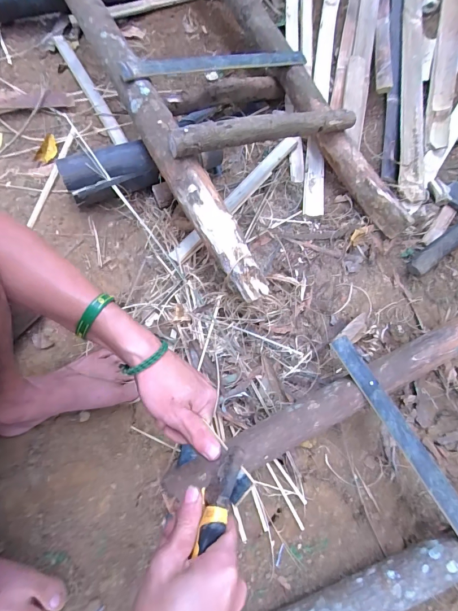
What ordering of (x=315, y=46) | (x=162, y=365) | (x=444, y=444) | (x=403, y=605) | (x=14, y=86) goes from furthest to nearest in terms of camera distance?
(x=315, y=46) > (x=14, y=86) > (x=444, y=444) > (x=403, y=605) > (x=162, y=365)

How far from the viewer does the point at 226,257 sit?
51.5 centimetres

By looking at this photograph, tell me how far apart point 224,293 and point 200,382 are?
0.255 metres

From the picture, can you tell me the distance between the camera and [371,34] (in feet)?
2.915

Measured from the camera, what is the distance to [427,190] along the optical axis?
705 millimetres

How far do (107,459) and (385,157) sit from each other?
836 mm

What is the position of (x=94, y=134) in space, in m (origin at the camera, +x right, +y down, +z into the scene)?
(-0.313, -0.395, 0.755)

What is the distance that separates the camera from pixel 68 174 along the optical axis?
0.598 m

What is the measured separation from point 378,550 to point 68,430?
50.6 cm

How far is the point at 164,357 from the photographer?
32.6cm

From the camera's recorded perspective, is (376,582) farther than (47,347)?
No

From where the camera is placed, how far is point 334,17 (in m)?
0.908

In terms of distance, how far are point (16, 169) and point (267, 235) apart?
1.802 feet

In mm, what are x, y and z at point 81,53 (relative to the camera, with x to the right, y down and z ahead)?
(-380, -648, 844)

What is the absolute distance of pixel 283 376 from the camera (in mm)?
535

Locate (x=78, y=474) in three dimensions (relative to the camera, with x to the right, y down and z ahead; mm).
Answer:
(-232, 260, 487)

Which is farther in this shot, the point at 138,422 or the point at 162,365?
the point at 138,422

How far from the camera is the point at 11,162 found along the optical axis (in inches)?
27.76

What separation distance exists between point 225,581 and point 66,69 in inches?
40.81

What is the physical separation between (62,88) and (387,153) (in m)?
0.783

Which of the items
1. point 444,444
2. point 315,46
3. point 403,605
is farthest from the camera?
point 315,46

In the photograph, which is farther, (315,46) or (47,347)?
(315,46)

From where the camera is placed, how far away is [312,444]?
1.665ft
